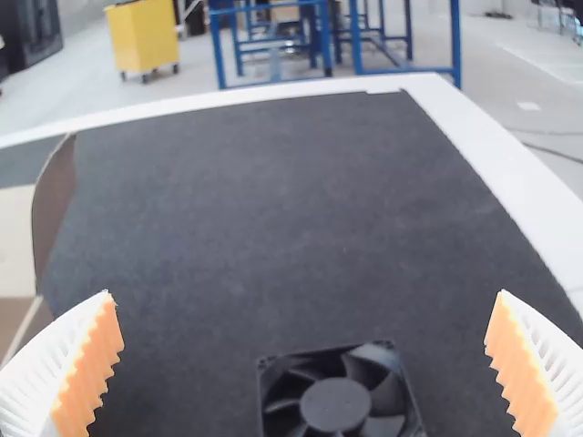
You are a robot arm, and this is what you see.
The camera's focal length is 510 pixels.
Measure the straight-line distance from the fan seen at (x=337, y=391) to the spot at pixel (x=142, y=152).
58.9 centimeters
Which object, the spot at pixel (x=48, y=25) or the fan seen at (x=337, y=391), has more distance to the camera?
the spot at pixel (x=48, y=25)
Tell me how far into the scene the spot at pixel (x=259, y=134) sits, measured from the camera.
77.1 centimeters
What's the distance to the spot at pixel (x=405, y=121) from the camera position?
76.5 centimeters
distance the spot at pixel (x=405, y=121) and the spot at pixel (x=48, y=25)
673.8 centimeters
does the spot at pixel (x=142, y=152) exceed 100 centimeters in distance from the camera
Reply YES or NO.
NO
